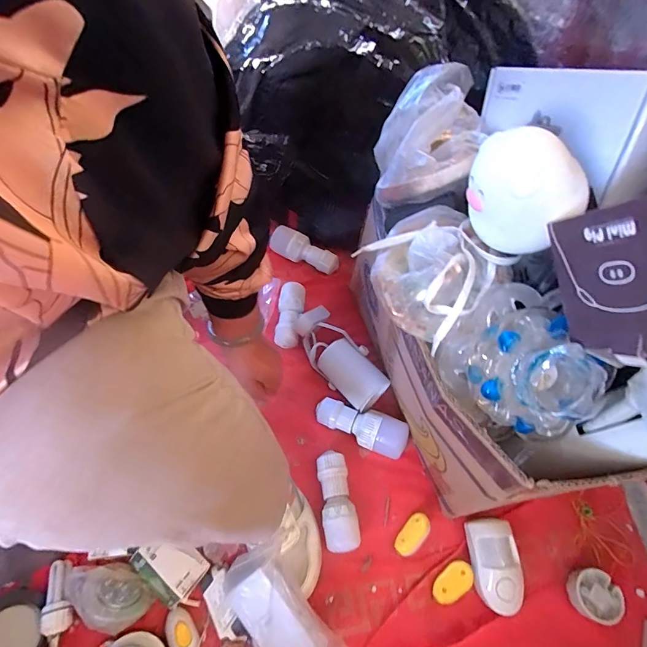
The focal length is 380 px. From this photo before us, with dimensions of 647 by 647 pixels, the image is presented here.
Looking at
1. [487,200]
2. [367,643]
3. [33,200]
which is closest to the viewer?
[33,200]

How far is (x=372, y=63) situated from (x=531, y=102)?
283 mm

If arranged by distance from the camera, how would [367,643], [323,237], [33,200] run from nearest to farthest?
[33,200], [367,643], [323,237]

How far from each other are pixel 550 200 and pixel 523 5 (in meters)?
0.405

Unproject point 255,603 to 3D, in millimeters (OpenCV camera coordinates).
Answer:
(-84, 343, 465)

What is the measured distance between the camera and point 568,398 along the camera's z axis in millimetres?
344

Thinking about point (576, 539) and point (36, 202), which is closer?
point (36, 202)

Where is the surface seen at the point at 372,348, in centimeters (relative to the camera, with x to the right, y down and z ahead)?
(8.9, 4.6, 68.6)

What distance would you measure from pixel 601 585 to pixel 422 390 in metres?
0.370

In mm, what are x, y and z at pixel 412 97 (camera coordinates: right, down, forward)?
(102, -259, 434)

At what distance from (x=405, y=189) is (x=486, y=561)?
48.9 cm

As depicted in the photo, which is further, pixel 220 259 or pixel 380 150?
pixel 380 150

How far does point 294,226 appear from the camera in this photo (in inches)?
30.99

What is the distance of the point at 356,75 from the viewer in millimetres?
620

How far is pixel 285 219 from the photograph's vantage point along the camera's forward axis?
785 mm

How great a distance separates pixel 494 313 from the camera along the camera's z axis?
1.198ft

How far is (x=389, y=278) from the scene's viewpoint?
372 millimetres

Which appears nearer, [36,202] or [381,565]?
[36,202]

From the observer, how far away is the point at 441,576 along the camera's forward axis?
507 millimetres

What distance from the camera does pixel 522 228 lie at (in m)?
0.337

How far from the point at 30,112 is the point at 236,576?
527 mm

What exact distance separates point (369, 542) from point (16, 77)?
0.594m

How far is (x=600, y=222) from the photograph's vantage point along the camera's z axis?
27.4 centimetres
